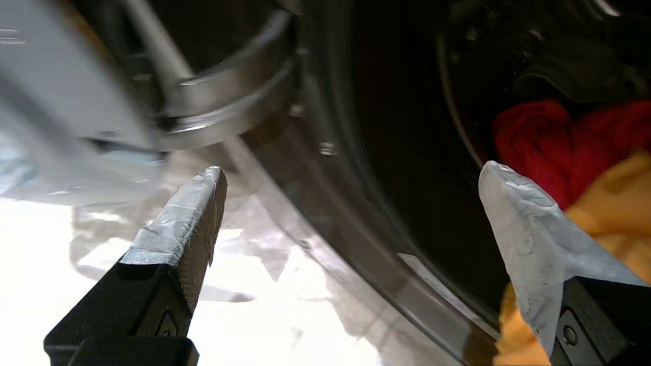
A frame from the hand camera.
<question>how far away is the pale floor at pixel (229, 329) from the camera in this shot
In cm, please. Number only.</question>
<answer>61</answer>
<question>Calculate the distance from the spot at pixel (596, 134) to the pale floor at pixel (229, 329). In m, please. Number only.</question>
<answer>0.60</answer>
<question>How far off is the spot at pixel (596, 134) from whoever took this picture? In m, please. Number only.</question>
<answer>0.29</answer>
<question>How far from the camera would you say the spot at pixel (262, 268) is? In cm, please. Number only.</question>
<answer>64</answer>
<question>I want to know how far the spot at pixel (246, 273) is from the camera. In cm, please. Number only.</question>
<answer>64</answer>
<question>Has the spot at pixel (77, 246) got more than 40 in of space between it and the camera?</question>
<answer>no</answer>
